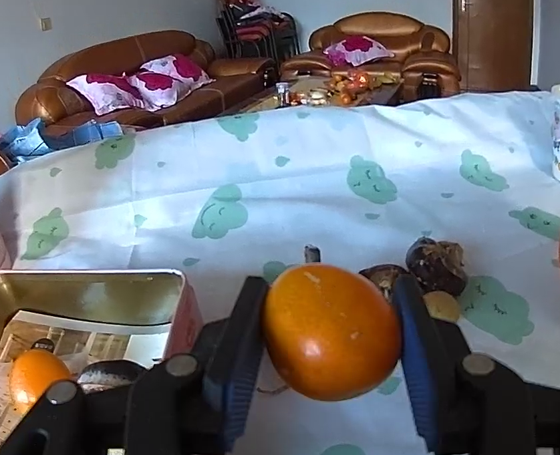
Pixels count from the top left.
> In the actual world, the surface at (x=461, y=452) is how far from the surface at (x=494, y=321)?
~175 mm
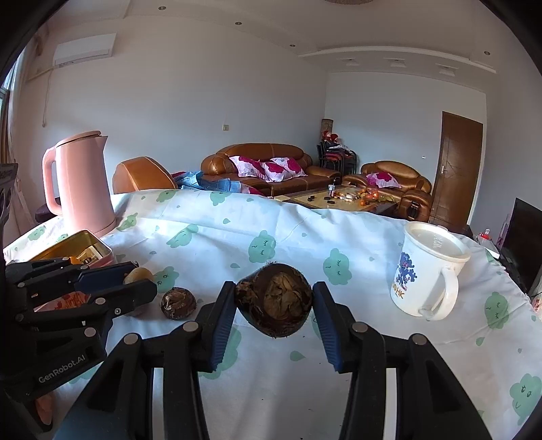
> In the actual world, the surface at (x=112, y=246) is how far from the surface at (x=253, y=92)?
~3300 mm
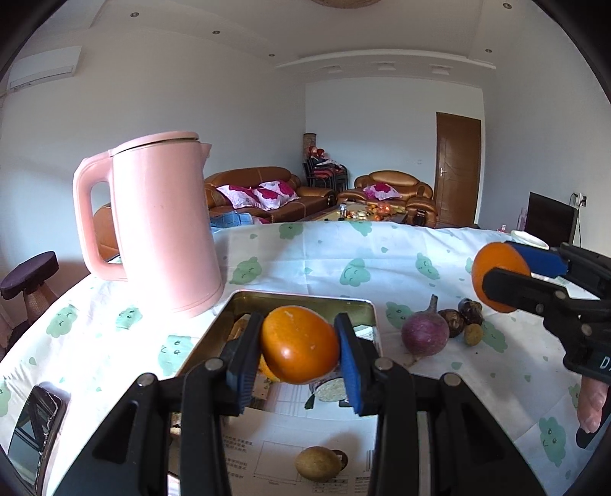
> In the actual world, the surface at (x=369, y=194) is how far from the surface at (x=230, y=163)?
~2062 mm
